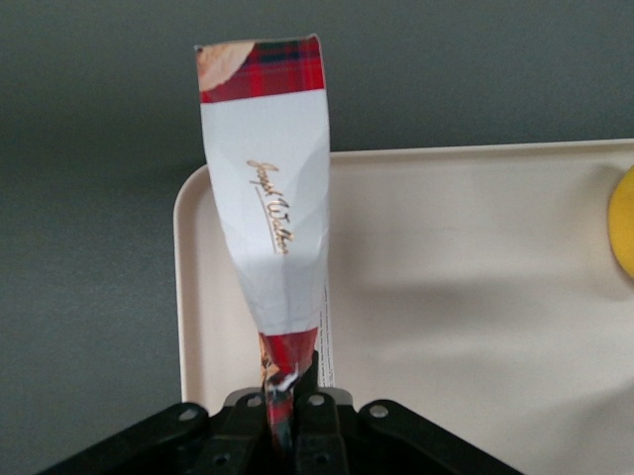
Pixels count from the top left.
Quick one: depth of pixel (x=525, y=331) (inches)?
Approximately 9.3 inches.

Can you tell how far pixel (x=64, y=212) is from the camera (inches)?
Approximately 9.0 inches.

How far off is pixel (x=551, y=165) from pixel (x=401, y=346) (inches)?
Approximately 5.9 inches.

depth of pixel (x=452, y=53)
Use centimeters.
Approximately 24.7 centimeters.

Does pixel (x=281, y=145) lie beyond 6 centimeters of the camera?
Yes.

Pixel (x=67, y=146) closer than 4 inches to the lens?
No.

